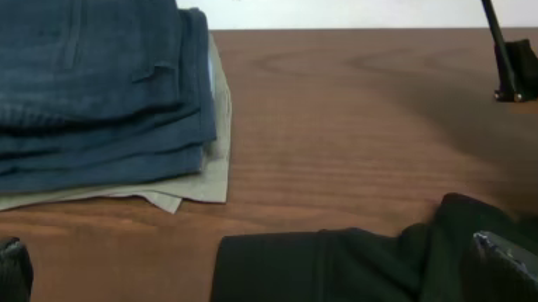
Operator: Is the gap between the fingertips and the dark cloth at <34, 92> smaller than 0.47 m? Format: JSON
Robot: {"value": true}
